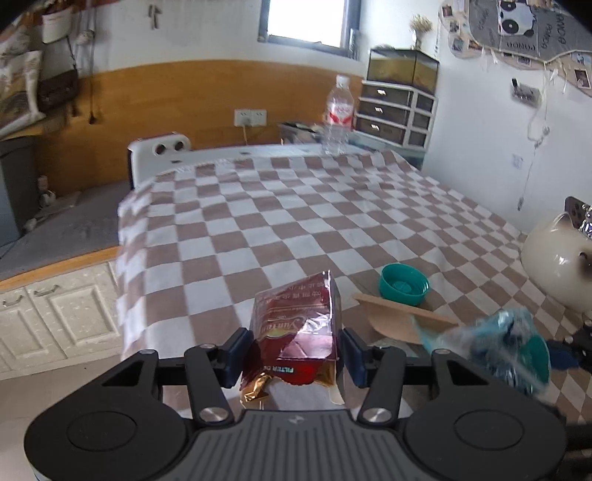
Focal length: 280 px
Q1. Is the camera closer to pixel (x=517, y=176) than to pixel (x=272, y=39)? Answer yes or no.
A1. Yes

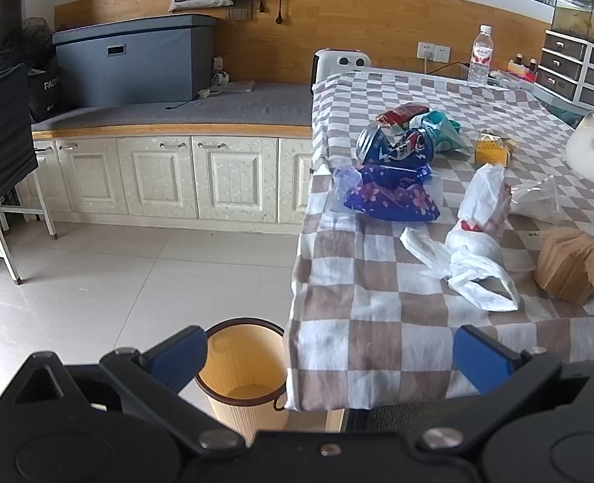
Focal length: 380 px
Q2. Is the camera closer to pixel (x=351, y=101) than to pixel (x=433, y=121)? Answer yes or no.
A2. No

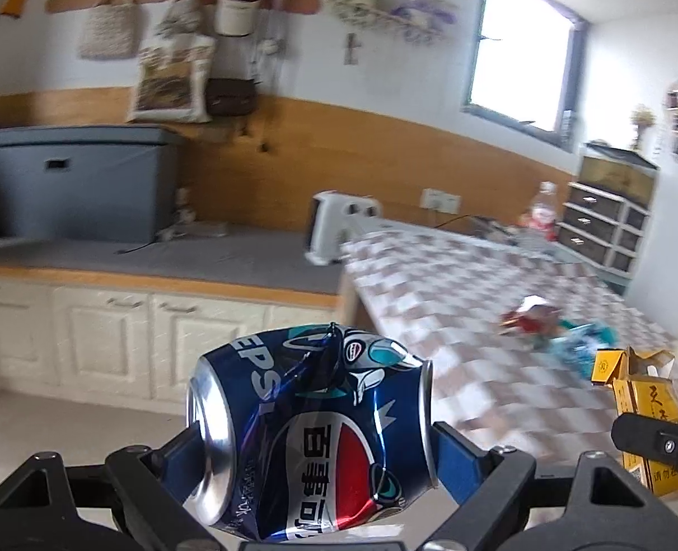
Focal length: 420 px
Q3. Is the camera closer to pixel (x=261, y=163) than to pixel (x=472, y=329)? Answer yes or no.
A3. No

